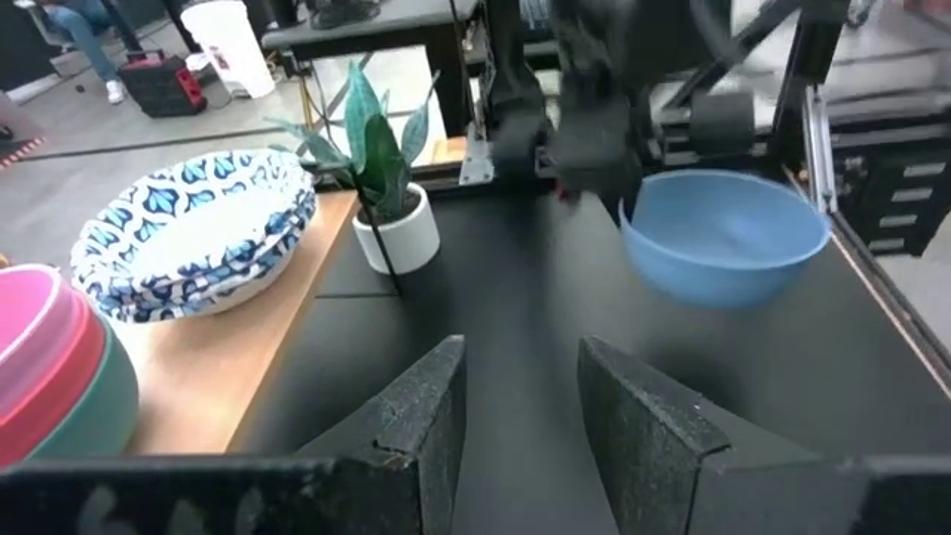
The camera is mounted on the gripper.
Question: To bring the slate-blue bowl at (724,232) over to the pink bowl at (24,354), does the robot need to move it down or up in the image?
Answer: down

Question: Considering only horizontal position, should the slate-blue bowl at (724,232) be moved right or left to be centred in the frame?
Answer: left

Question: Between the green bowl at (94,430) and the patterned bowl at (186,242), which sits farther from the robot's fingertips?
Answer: patterned bowl

